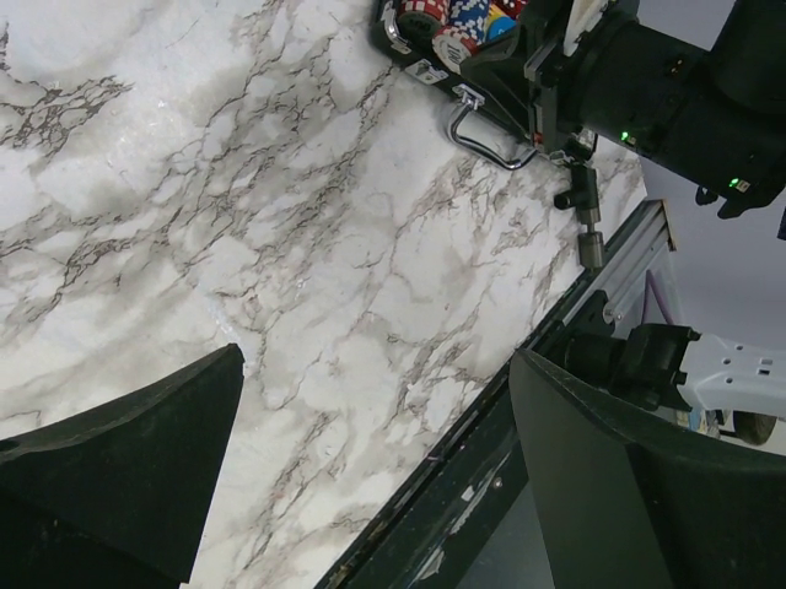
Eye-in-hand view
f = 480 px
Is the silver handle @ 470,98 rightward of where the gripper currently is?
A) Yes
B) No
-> A)
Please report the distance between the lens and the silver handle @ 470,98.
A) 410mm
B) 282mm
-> A)
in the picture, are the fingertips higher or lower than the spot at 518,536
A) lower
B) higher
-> B)
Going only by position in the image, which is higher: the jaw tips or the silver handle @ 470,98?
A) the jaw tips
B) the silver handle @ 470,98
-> B)
